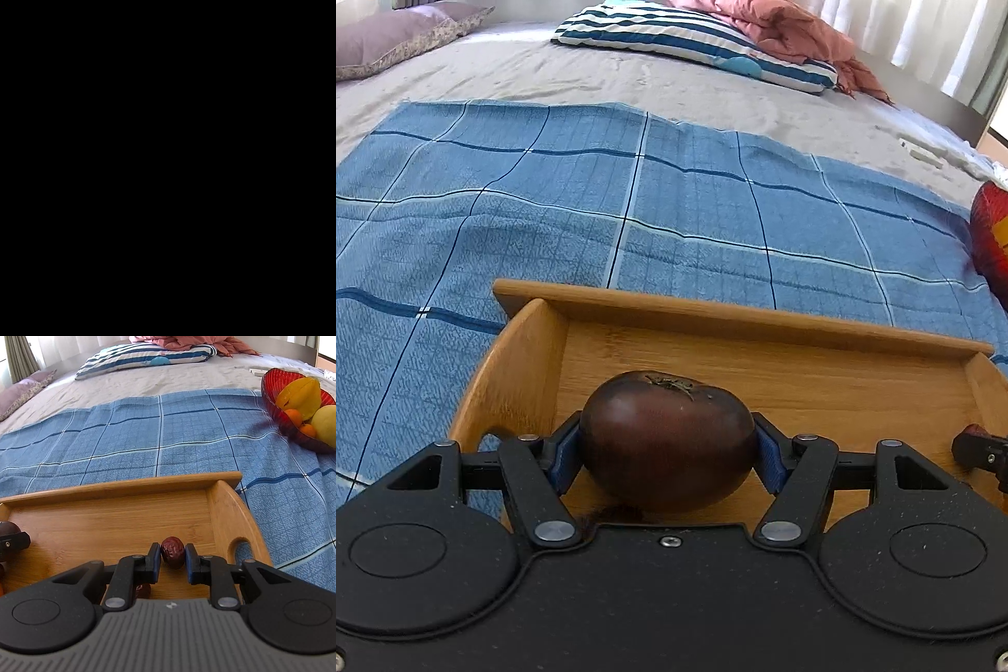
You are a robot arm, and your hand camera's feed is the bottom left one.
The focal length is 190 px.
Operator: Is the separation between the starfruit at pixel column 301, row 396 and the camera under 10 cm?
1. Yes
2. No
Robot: 2
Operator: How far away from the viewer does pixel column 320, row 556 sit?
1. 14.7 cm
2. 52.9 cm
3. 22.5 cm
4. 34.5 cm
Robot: 1
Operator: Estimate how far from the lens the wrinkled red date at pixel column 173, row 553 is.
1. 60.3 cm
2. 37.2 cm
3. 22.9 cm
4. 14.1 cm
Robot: 4
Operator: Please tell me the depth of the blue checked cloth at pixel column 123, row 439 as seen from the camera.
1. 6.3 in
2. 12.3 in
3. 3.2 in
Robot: 2
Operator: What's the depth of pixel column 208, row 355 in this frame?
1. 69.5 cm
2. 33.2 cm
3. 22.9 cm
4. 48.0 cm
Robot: 1
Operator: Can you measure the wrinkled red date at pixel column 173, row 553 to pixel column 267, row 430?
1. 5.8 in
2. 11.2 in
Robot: 2
